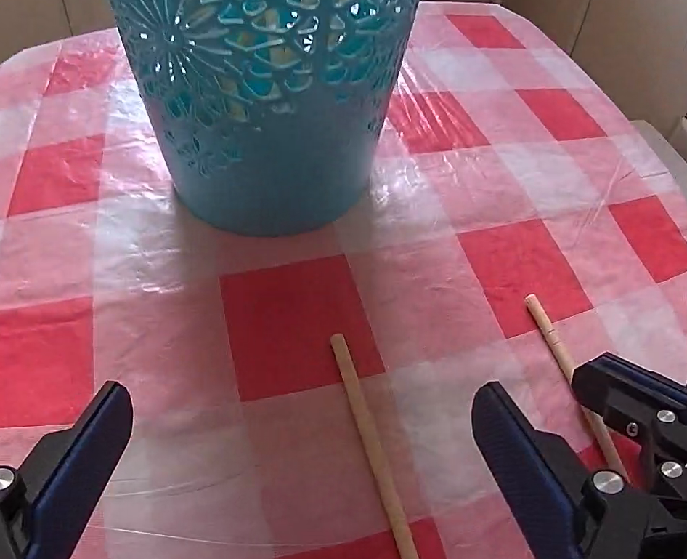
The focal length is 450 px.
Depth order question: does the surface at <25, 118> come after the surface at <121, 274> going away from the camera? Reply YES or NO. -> YES
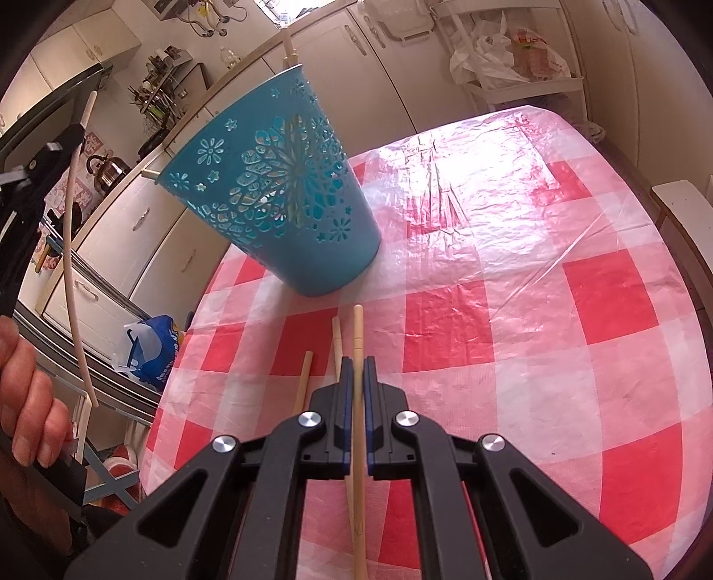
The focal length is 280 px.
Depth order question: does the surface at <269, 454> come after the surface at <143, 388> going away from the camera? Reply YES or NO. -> NO
